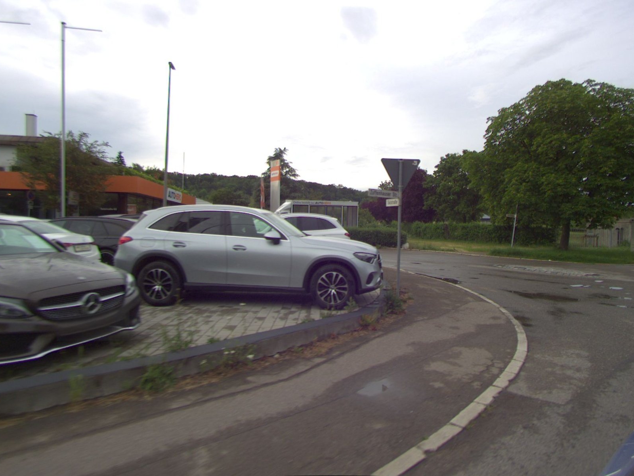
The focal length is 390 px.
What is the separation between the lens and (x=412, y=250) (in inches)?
889

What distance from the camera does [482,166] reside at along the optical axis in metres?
24.0

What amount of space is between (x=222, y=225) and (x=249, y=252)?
0.67 m

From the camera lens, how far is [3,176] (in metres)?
29.5

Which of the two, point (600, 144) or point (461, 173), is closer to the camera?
point (600, 144)

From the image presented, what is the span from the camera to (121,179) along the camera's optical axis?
30521 millimetres

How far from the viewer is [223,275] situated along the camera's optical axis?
648cm

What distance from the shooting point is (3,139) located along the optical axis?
1193 inches

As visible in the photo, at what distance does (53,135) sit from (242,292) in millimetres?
26341

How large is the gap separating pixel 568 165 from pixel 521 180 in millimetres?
2714

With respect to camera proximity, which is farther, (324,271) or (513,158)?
(513,158)

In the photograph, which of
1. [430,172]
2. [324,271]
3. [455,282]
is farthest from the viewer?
[430,172]

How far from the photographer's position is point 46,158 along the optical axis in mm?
25029

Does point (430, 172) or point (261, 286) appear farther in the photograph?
point (430, 172)

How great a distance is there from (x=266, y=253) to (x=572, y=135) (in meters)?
21.1

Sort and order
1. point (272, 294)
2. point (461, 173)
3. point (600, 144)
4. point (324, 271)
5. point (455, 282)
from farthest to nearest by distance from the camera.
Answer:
point (461, 173)
point (600, 144)
point (455, 282)
point (272, 294)
point (324, 271)

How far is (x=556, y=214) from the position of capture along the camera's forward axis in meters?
21.4

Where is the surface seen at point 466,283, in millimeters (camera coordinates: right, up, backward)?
(4198, -1210, -10851)

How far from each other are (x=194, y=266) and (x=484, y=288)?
719 cm

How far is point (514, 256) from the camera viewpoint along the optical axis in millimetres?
20576

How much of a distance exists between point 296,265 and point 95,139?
2611 centimetres

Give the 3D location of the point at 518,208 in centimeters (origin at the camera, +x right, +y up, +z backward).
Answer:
(1152, 165, -2210)

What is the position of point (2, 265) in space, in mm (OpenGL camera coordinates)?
(-3072, -260, -3975)
